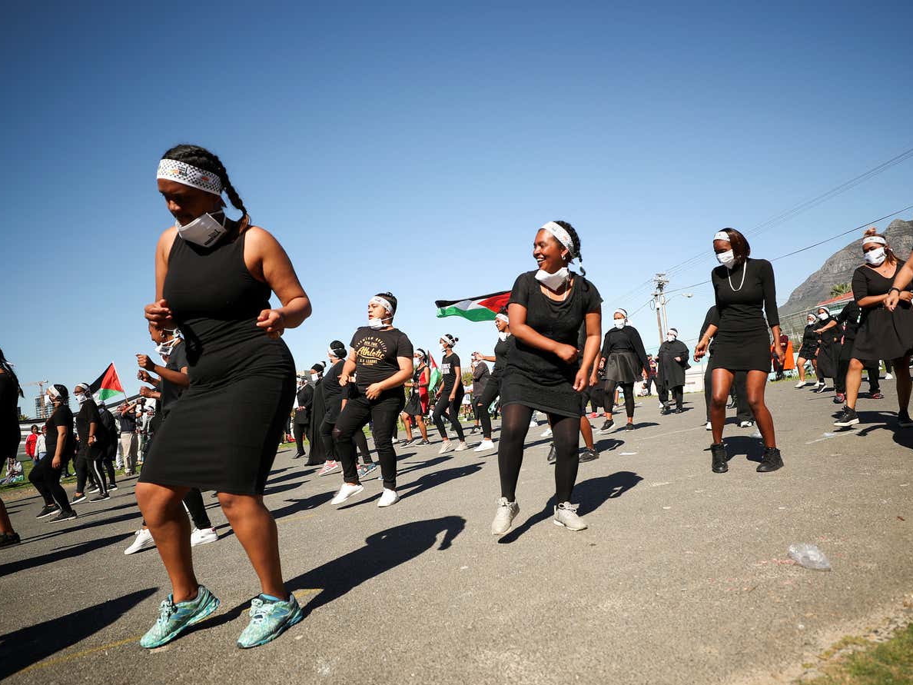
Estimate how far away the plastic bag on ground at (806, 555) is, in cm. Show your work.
Edges: (788, 554), (828, 559)
True size ≈ 19.1 cm
Size in the image = √((828 - 788)² + (559 - 554)²) = 40 px
Focal length ≈ 580 px
Distance from the camera = focal length · true size / size in the image = 580 · 19.1 / 40 = 276.9 cm
